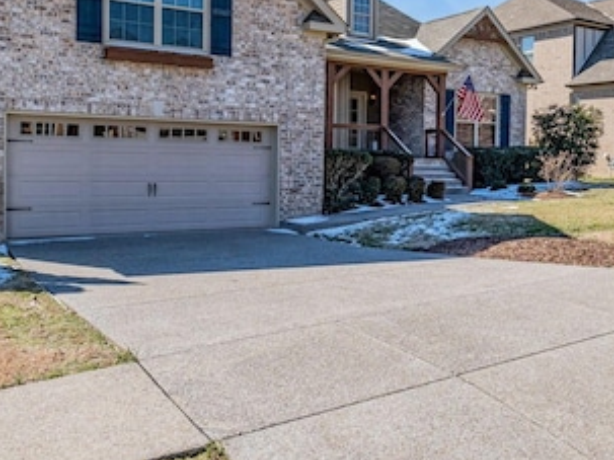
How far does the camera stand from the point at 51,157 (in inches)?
484

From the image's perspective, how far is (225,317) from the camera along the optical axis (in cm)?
643

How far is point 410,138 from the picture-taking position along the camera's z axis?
20508 mm

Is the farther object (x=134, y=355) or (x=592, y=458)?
(x=134, y=355)

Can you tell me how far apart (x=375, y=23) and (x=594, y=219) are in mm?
11782

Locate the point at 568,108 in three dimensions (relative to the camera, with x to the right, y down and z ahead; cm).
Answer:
(999, -463, 2427)

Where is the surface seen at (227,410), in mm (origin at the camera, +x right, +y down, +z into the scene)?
(-452, 1076, 4299)

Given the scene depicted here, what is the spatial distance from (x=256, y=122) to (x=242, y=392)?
958 cm

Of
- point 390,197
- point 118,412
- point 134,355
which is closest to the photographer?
point 118,412

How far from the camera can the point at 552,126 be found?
73.1 feet

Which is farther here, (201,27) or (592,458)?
(201,27)

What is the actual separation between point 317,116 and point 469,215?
395 cm

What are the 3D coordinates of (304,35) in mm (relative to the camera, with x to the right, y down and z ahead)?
(-19, -4093, 13906)

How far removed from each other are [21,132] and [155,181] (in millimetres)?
2330

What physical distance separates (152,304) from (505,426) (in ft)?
13.6

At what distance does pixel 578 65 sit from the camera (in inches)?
1069

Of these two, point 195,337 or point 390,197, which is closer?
point 195,337

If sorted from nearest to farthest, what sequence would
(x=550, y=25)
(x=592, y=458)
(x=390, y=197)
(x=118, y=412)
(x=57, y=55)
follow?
(x=592, y=458)
(x=118, y=412)
(x=57, y=55)
(x=390, y=197)
(x=550, y=25)

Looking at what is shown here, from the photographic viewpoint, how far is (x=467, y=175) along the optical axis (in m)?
18.7

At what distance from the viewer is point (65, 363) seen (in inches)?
208

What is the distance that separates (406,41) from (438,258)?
47.9ft

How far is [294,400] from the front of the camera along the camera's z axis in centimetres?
439

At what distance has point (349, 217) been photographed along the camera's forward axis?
1425cm
